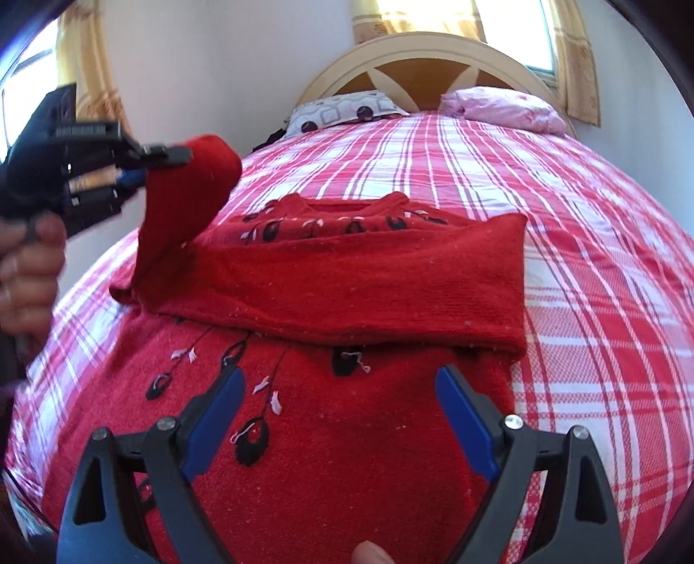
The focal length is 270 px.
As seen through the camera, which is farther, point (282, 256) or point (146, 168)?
point (282, 256)

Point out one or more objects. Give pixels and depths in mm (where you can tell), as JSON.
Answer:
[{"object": "cream headboard", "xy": [417, 61]}, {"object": "small red knit sweater", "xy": [347, 434], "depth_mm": 119}, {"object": "sleeve", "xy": [182, 200], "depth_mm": 184}]

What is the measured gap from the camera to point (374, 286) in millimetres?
177

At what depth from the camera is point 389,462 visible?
104 mm

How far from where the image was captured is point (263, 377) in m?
0.157

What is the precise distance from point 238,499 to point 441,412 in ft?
0.367

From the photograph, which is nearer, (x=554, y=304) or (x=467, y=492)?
(x=467, y=492)

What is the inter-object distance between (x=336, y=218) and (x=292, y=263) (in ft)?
0.229

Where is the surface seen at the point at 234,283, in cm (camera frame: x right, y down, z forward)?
(-9.6, -1.2, 23.1)

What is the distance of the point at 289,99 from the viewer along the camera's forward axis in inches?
56.42

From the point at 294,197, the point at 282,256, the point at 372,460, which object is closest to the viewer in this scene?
the point at 372,460

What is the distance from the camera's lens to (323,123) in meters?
1.051

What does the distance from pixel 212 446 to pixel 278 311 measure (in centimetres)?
12.7

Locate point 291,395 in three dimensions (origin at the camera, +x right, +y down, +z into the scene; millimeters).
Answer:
(-27, 57, 144)

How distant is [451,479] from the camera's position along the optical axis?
0.089 metres

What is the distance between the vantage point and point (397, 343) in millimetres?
149

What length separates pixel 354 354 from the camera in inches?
6.19

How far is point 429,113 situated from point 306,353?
57.83 inches
